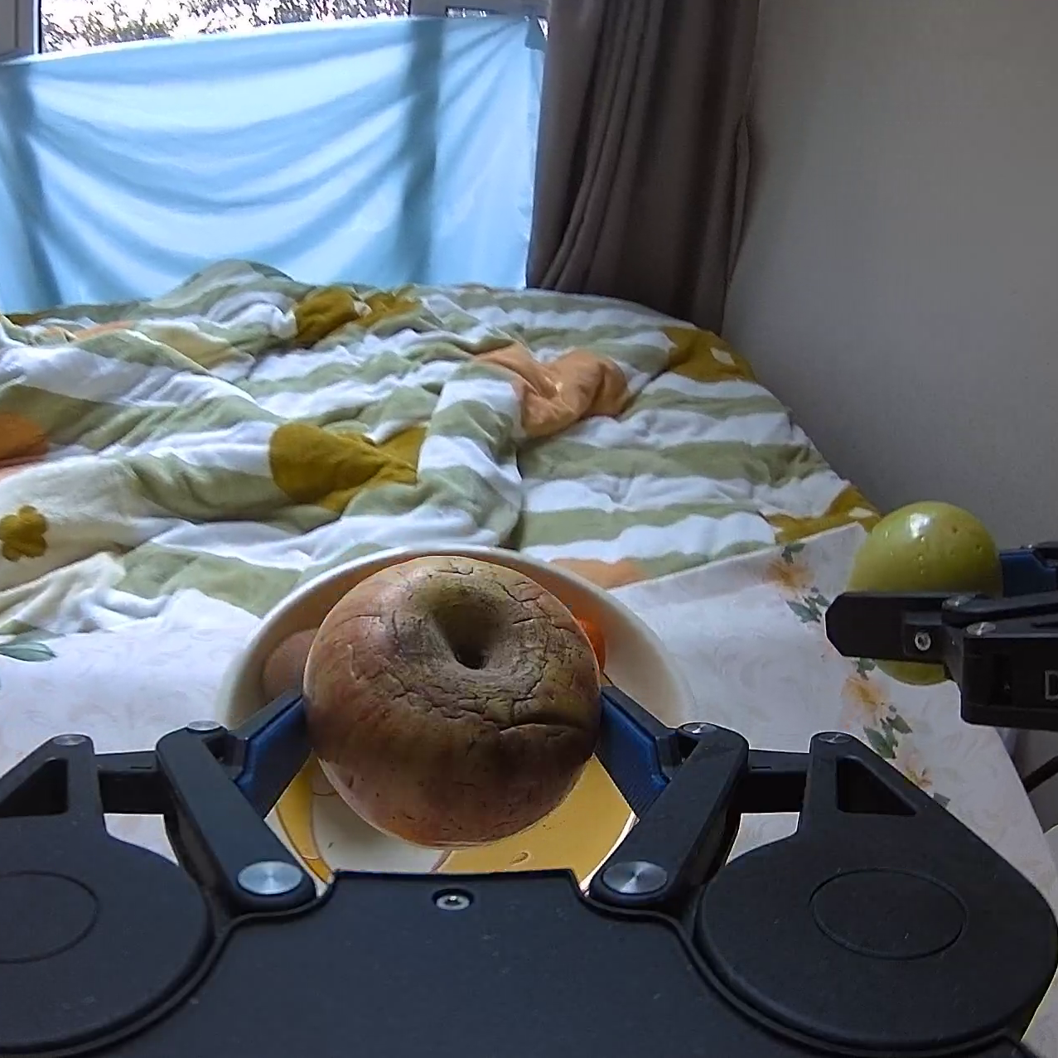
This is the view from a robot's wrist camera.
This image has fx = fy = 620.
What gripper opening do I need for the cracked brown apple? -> roughly 5.8 cm
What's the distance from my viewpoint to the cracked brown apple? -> roughly 10.6 cm
